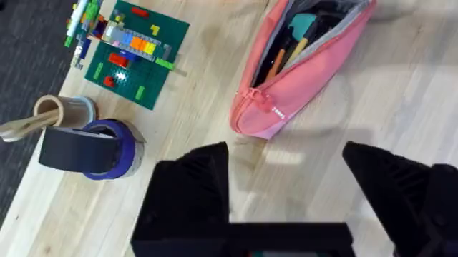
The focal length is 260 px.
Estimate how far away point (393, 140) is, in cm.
34.5
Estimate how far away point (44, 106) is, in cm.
43.0
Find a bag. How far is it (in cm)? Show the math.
Position in the image: (269, 101)
Edges: (256, 37), (329, 79)
Size in the image = √((329 - 256)² + (79 - 37)²) = 84 px
Real size ≈ 10.3 cm
Depth = focal length × real size / size in the image = 260 × 10.3 / 84 = 31.9 cm
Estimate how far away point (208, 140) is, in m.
0.415
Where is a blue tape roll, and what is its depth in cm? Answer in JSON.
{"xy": [111, 126], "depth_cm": 40.6}
